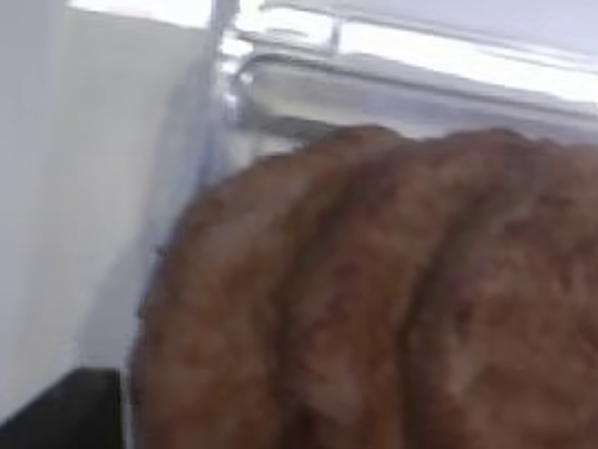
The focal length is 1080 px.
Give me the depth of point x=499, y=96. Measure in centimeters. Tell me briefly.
It's about 20.7 centimetres away.

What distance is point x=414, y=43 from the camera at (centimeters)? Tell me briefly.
About 20.9 centimetres.

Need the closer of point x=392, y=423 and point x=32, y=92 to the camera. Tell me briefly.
Point x=392, y=423 is the nearer one.

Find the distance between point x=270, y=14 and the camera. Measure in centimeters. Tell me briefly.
Around 21.0 centimetres.

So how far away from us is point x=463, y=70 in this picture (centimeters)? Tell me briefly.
Roughly 20.8 centimetres from the viewpoint.

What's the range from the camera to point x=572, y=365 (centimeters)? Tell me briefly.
The depth is 20.8 centimetres.

